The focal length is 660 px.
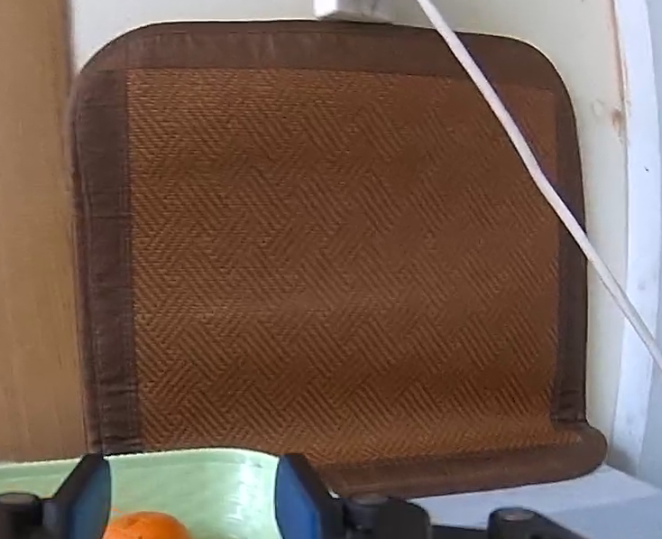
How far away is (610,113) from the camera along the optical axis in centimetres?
53.1

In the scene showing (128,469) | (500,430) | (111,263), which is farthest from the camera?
(500,430)

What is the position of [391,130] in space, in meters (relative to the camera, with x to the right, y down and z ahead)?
(0.043, -0.094, 0.455)

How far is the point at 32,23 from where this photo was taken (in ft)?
1.344

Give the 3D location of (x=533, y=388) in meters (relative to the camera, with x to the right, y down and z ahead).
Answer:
(0.161, 0.089, 0.508)

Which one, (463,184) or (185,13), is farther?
(463,184)

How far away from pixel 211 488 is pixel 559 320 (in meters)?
0.326

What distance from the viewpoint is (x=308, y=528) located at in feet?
0.328

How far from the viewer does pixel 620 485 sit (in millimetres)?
398

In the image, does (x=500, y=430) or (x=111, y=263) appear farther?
(x=500, y=430)

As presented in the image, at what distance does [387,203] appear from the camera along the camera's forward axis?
0.463 meters

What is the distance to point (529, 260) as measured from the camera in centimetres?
49.9

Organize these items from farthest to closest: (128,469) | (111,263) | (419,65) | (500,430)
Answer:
(500,430) → (419,65) → (111,263) → (128,469)

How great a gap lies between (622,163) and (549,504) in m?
0.301

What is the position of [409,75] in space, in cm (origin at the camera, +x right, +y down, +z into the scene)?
(5.7, -13.3, 45.4)

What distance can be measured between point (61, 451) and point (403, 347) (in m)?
0.252

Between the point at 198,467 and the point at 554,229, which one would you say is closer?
the point at 198,467

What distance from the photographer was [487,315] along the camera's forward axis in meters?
0.491

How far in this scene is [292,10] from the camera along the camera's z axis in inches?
17.90

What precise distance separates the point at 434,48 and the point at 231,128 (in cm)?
15.7

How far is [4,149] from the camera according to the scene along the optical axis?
0.410 metres

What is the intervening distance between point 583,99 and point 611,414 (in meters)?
0.259

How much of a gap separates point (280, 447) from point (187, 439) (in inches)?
2.52
